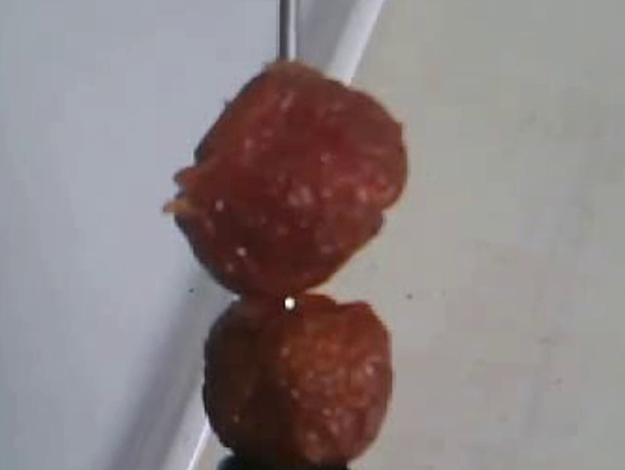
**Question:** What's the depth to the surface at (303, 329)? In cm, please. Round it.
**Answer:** approx. 10cm

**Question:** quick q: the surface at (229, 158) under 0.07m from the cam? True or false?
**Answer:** false

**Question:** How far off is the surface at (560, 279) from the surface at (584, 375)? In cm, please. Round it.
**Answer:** approx. 2cm

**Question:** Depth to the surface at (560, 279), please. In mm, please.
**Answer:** approx. 208mm

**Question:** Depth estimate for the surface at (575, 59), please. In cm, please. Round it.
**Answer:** approx. 23cm

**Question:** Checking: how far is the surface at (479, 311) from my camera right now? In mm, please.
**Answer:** approx. 207mm

